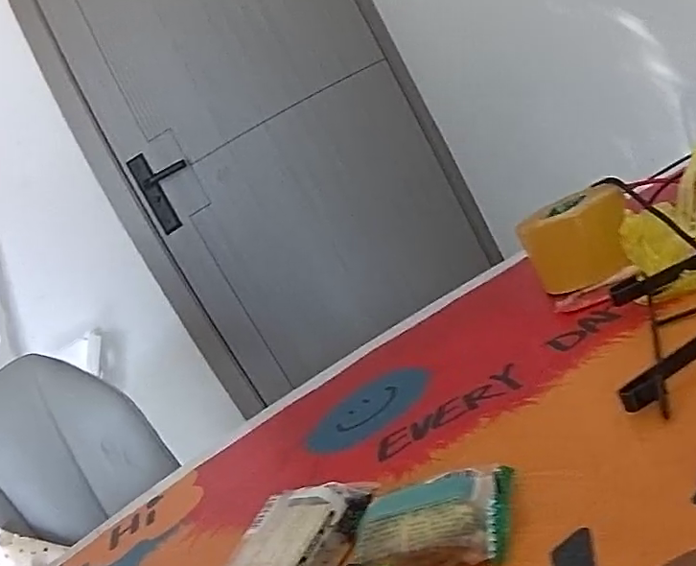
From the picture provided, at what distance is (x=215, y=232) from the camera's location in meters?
1.938

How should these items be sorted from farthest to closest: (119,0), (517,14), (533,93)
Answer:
(119,0) → (533,93) → (517,14)

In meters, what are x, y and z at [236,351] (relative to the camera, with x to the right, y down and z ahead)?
(-0.314, 0.182, 1.985)

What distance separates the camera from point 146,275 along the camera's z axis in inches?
75.52

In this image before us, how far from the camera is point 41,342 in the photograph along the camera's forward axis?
6.182ft

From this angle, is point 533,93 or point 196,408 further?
point 196,408

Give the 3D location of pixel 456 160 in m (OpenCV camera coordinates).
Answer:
(0.294, -0.346, 1.983)

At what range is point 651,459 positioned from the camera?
0.260 m

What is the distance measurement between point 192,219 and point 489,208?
811 mm

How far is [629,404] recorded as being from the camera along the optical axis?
0.952 ft

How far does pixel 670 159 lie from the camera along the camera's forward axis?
982 mm

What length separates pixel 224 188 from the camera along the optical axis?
193.1 centimetres

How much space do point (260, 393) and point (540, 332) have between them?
1.643 meters

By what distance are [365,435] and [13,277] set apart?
1709 millimetres

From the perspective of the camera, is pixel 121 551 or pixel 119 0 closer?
pixel 121 551

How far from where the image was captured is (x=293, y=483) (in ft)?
1.411

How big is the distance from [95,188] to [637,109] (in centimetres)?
141.0

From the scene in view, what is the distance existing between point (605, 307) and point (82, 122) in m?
1.742

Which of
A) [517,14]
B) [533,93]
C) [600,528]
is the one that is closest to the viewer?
[600,528]

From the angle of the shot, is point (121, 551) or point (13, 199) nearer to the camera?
point (121, 551)

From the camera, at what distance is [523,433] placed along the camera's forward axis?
333mm

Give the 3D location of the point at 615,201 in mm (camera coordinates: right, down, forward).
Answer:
(172, -57, 446)

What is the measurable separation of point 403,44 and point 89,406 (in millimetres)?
1312
